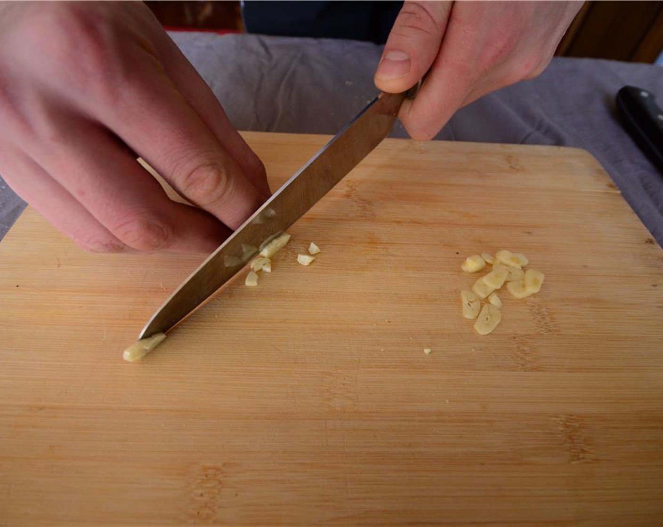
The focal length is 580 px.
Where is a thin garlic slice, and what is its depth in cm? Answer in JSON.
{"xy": [142, 347], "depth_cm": 26.9}
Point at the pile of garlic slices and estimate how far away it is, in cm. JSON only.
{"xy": [495, 282], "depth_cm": 31.0}
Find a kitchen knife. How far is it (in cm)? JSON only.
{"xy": [281, 208], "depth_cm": 29.6}
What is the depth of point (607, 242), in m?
0.34
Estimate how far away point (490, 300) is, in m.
0.31
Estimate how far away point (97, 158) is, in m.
0.23
